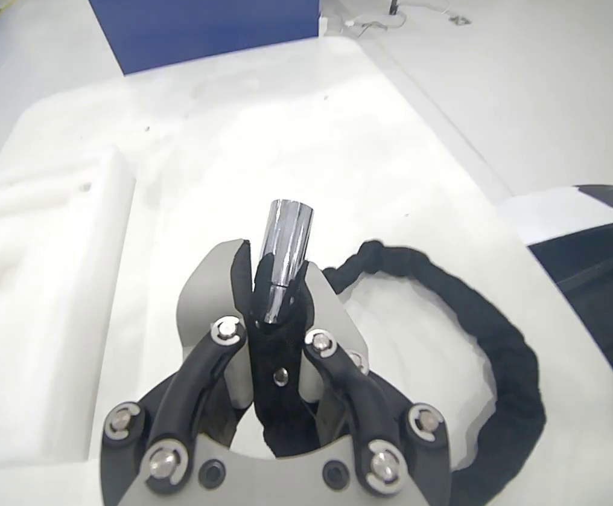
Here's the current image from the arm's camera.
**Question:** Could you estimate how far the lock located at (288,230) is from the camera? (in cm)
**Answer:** 11.6

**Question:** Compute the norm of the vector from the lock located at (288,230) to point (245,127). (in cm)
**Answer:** 32.6

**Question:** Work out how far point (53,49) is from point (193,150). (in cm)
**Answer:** 307.3

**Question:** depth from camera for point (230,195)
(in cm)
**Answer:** 31.5

